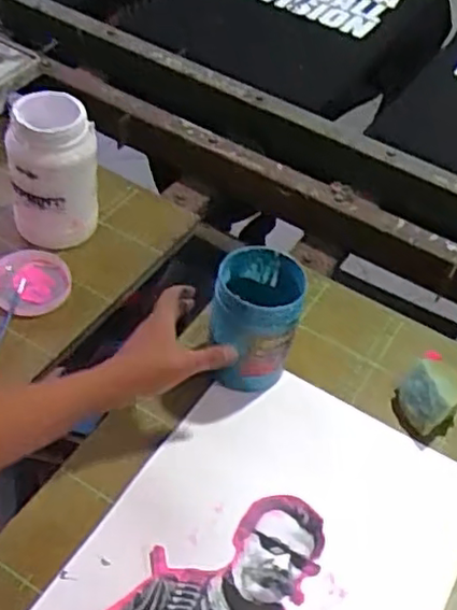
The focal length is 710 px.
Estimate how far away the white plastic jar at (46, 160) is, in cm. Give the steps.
Edge pixels: (43, 91), (65, 249)
Actual span ≈ 18.6 cm
Span in pixels = √((65 − 43)² + (249 − 91)²) = 160 px
Depth = focal length × actual span / span in pixels = 710 × 18.6 / 160 = 82.5 cm
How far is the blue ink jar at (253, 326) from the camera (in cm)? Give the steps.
Edge pixels: (271, 248), (236, 390)
Actual span ≈ 15.0 cm
Span in pixels = √((271 − 236)² + (390 − 248)²) = 146 px
Depth = focal length × actual span / span in pixels = 710 × 15.0 / 146 = 72.9 cm
